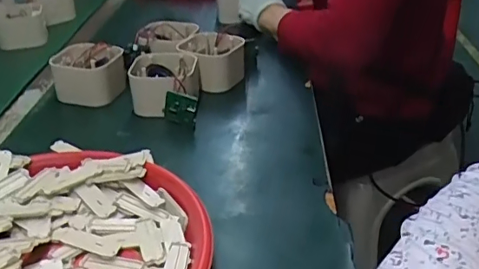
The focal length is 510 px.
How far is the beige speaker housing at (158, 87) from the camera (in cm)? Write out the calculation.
Edges: (129, 84), (199, 85)
Actual size ≈ 9.8 cm
Apparent size = √((199 - 129)² + (85 - 84)²) = 70 px
Depth = focal length · actual size / apparent size = 510 · 9.8 / 70 = 71.4 cm
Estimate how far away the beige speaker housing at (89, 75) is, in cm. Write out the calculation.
Edges: (51, 73), (126, 73)
Actual size ≈ 10.8 cm
Apparent size = 126 - 51 = 75 px
Depth = focal length · actual size / apparent size = 510 · 10.8 / 75 = 73.4 cm
